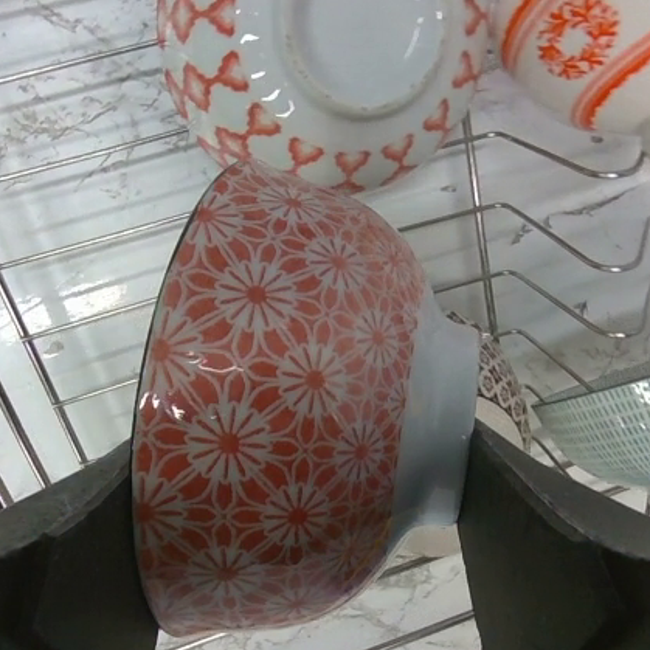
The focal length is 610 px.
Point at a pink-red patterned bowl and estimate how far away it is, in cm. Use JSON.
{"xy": [311, 380], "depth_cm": 10.4}
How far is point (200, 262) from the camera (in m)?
0.11
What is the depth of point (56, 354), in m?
0.26
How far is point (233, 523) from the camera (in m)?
0.10
